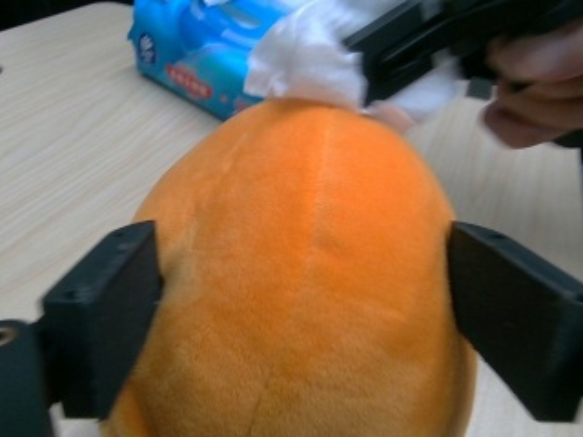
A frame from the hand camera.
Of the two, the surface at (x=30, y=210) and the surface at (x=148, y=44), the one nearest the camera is the surface at (x=30, y=210).
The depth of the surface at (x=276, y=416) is 7.2 cm.
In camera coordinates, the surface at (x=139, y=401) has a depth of 7.9 cm.
